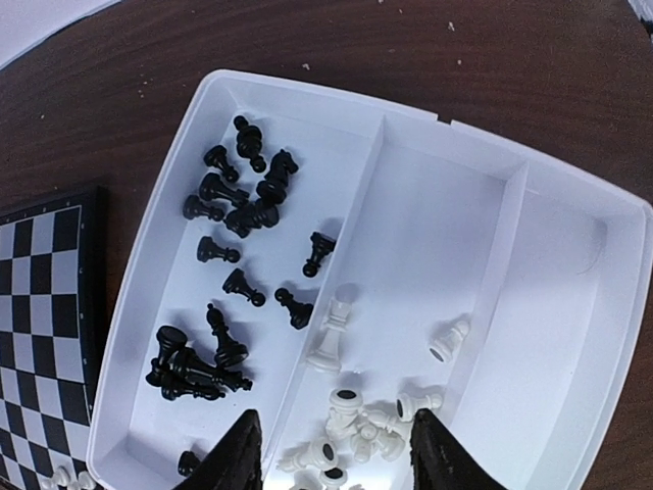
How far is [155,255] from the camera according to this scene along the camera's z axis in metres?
0.183

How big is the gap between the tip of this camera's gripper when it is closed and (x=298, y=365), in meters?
0.079

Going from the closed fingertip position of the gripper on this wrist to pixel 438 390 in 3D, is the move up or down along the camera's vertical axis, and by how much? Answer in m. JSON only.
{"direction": "down", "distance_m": 0.027}

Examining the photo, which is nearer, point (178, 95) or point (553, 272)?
point (553, 272)

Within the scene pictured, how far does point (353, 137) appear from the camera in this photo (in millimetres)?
200

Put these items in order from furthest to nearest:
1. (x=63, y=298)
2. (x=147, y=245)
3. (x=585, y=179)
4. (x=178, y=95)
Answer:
(x=178, y=95) > (x=63, y=298) > (x=147, y=245) > (x=585, y=179)

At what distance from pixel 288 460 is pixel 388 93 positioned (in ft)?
0.769

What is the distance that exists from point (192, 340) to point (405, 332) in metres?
0.126

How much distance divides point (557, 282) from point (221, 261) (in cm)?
20.0

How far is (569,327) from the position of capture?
6.64 inches

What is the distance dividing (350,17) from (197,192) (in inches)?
6.70

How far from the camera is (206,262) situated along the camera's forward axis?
0.200 meters

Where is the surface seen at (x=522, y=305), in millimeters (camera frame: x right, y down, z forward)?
(109, 36, 175)

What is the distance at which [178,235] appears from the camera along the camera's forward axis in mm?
199

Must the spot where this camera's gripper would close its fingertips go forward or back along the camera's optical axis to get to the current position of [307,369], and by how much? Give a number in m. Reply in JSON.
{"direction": "forward", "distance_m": 0.090}

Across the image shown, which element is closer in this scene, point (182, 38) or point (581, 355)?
point (581, 355)

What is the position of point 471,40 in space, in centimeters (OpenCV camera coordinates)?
(10.3, -14.8, 21.0)

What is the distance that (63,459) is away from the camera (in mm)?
177

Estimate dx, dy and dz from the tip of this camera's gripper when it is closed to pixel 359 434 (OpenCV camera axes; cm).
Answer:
(1.4, 5.1, 7.9)

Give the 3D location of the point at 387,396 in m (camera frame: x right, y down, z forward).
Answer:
(0.031, 0.084, 0.176)

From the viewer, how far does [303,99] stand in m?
0.180

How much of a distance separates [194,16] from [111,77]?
0.092 meters

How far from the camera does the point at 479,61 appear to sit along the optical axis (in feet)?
0.676

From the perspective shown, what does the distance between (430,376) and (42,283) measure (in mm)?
281

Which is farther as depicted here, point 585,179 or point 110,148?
point 110,148

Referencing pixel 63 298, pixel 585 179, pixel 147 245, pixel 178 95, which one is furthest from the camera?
pixel 178 95

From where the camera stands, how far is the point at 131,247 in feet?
0.697
